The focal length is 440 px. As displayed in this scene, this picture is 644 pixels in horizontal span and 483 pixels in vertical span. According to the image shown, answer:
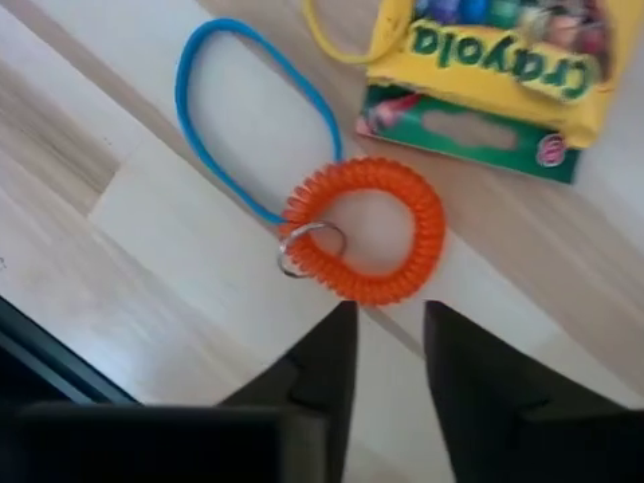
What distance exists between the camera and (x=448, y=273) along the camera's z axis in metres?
0.151

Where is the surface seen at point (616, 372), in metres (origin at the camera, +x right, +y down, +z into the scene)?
(0.107, 0.047, 0.150)

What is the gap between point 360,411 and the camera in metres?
0.173

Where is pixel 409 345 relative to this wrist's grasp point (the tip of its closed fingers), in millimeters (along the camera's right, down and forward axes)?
(16, 20, 53)

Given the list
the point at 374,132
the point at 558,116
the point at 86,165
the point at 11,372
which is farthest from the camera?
the point at 11,372

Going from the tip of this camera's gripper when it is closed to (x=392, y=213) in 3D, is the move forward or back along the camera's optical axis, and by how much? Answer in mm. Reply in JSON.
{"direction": "forward", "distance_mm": 40}

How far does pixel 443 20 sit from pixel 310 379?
0.104 meters

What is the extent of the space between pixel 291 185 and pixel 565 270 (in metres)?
0.098

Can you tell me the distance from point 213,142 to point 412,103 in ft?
0.223

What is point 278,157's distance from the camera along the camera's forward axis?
149mm

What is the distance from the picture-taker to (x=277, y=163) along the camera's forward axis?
150 mm

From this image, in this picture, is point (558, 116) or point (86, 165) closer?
point (558, 116)

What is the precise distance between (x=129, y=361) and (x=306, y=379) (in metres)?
0.145

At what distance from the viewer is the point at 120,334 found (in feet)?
0.597

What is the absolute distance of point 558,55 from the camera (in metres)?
0.113

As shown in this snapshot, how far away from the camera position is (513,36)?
115mm

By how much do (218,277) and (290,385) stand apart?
0.110m

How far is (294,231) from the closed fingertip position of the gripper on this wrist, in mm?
50

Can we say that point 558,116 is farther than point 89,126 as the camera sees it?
No

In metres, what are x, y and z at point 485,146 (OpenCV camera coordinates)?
(0.051, -0.030, 0.133)

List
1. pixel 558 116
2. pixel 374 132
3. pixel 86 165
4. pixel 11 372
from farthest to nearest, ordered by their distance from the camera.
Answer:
pixel 11 372 → pixel 86 165 → pixel 374 132 → pixel 558 116

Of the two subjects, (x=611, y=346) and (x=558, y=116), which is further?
(x=611, y=346)

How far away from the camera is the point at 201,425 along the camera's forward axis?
0.035m

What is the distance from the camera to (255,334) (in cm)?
17.1

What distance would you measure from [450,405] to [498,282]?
0.254 ft

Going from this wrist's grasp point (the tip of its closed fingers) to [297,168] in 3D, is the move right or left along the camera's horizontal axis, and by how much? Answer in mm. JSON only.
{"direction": "left", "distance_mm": 26}

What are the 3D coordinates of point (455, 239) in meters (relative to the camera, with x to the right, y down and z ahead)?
(0.046, -0.001, 0.147)
